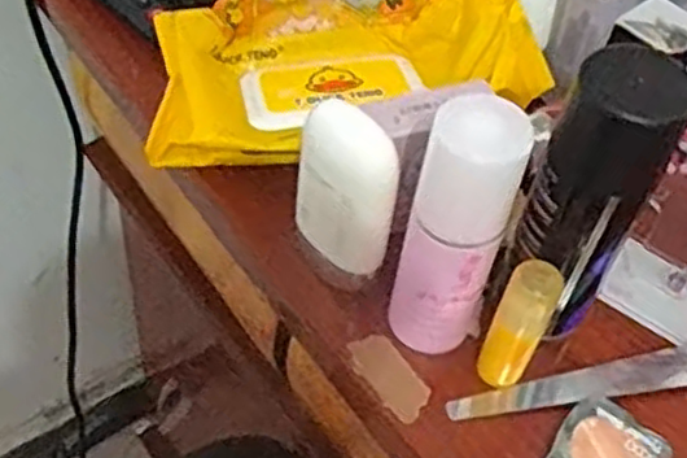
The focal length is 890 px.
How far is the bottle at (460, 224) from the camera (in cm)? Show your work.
Edge pixels: (493, 94), (413, 352)
Actual span ≈ 11.0 cm
Apparent span = sqrt((493 - 413)^2 + (352 - 94)^2) = 270 px
Depth = focal length * actual span / apparent span = 890 * 11.0 / 270 = 36.3 cm
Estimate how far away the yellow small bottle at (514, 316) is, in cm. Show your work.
Edge pixels: (546, 262), (489, 387)
Actual span ≈ 5.8 cm
Apparent span = sqrt((546 - 489)^2 + (387 - 262)^2) = 137 px
Depth = focal length * actual span / apparent span = 890 * 5.8 / 137 = 37.7 cm
